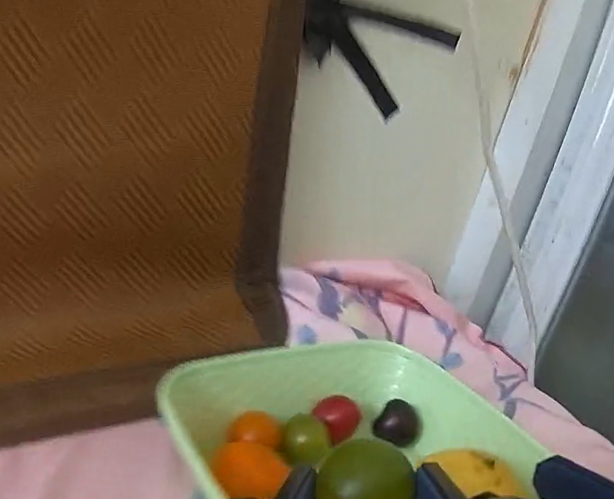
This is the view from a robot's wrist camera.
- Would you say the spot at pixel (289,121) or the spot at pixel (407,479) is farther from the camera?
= spot at pixel (289,121)
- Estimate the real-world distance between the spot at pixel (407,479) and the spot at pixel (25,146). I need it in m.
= 0.278
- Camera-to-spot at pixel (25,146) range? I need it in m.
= 0.293
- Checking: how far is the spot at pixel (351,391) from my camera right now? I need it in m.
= 0.333
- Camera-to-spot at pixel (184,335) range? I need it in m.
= 0.374
